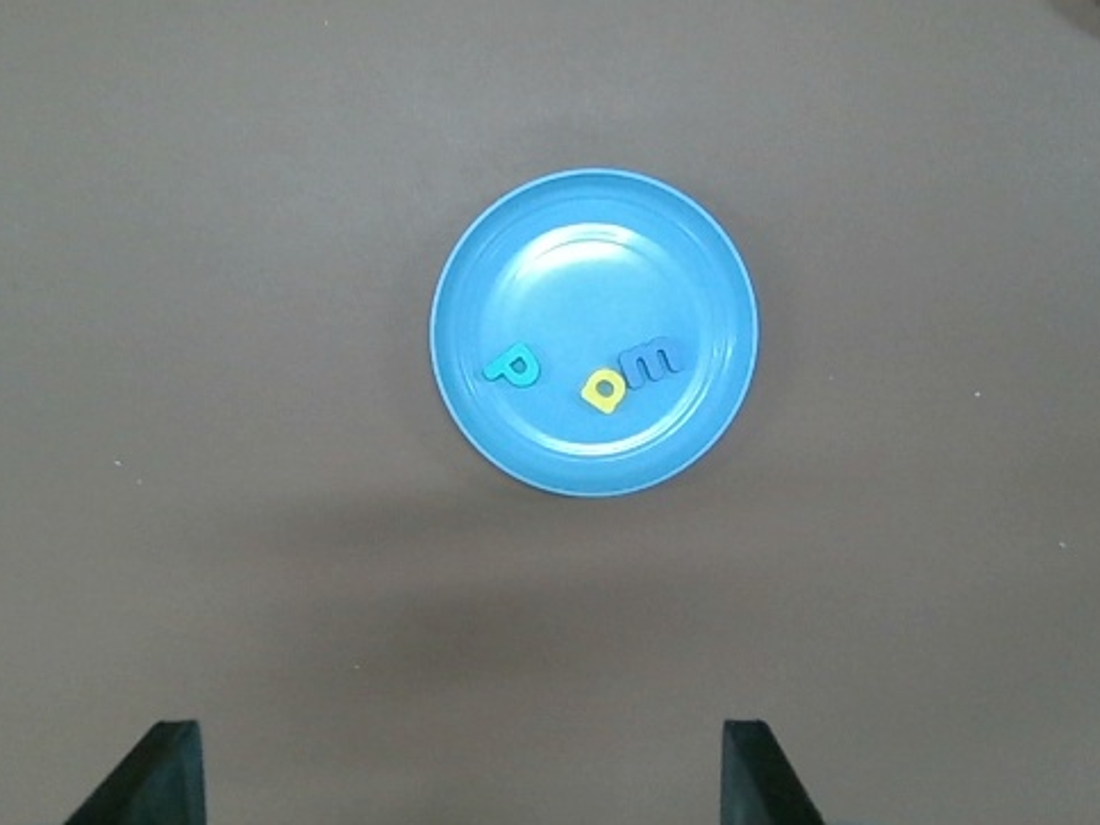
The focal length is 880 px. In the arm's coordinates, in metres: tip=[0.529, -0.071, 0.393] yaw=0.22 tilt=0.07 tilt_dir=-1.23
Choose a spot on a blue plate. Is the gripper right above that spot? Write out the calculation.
Blue plate: pixel (592, 335)
Spot straight below the gripper: (498, 409)
Error right in the image ~ 0.058 m
Error up in the image ~ 0.044 m
Image right, in the arm's axes = (cos(yaw), sin(yaw)) = (cos(0.22), sin(0.22)) = (0.976, 0.218)
Image up, in the arm's axes = (-sin(yaw), cos(yaw)) = (-0.218, 0.976)
Move = error right * image right + error up * image up = 0.058 * (0.976, 0.218) + 0.044 * (-0.218, 0.976) = (0.047, 0.056) m
New position = tip + move = (0.529, -0.071) + (0.047, 0.056) = (0.576, -0.015) m
Length of the move = sqrt(0.047**2 + 0.056**2) = 0.073 m
Lined up (within 0.02 m)? 0.073 >= 0.02, so no
